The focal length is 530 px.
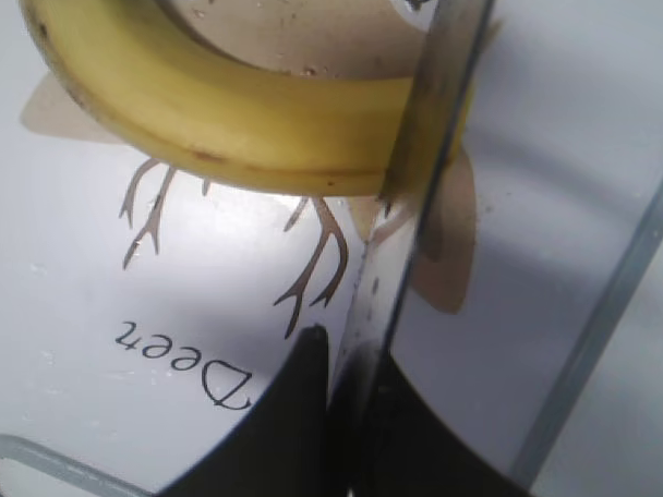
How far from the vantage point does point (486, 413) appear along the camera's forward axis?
0.172 m

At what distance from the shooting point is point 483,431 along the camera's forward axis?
0.173 meters

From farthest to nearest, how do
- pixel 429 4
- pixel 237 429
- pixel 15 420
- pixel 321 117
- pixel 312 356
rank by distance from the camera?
1. pixel 15 420
2. pixel 429 4
3. pixel 321 117
4. pixel 312 356
5. pixel 237 429

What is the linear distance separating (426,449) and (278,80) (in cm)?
9.2

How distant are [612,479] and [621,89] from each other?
0.406 feet

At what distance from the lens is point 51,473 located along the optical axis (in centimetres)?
17.6

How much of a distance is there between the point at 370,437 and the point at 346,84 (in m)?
0.085

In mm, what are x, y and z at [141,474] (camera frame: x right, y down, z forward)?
(-61, 73, 176)

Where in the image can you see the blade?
(435, 93)

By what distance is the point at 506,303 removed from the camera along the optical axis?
0.544 feet

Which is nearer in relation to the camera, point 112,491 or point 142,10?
point 142,10

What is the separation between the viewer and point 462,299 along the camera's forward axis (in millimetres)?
166

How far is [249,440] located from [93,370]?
114mm

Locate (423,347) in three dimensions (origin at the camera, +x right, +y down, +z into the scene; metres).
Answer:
(0.029, 0.031, 0.168)

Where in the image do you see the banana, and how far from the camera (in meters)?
(218, 126), 0.125 meters

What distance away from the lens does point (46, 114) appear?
0.157m

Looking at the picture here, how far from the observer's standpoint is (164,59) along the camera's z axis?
0.409 ft

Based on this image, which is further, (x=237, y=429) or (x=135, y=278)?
(x=135, y=278)

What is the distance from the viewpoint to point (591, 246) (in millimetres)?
163
